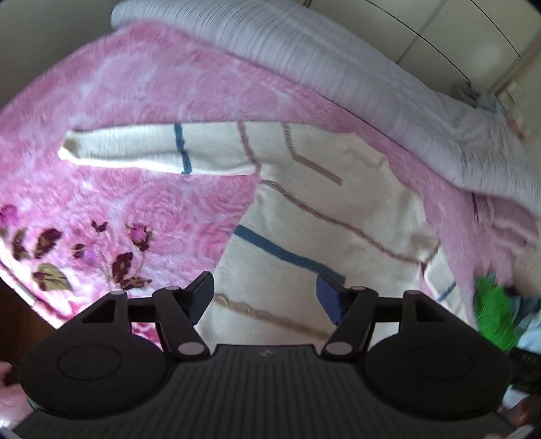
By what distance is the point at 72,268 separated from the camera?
294 millimetres

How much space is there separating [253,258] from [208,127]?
294 millimetres

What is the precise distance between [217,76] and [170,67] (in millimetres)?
134

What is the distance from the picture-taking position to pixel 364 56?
0.77m

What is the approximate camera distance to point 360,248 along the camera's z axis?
19.18 inches

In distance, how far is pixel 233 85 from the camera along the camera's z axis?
0.60 m

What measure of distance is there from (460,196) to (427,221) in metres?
0.34

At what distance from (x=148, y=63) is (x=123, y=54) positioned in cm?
9.5

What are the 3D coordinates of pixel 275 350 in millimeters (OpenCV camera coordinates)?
(3, 36, 63)

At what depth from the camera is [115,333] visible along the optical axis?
0.06m

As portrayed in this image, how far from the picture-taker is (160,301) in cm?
8.8

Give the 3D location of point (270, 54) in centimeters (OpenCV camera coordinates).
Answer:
(1.4, -48.4, 63.4)

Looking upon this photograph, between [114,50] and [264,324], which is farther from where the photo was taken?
[114,50]

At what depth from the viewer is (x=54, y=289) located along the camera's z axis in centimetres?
26.9

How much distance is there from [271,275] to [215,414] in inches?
14.31

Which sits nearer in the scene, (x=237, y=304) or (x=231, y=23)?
(x=237, y=304)

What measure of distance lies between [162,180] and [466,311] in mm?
853

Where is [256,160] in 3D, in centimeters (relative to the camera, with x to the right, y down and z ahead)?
(-1.9, -12.0, 51.2)

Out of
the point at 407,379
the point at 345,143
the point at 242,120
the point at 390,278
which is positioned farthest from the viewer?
the point at 345,143

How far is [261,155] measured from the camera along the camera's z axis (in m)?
0.52

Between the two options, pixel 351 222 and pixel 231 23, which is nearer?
pixel 351 222

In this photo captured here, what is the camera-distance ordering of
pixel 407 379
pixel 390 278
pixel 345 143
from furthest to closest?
pixel 345 143
pixel 390 278
pixel 407 379

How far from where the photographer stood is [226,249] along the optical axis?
39.3 centimetres
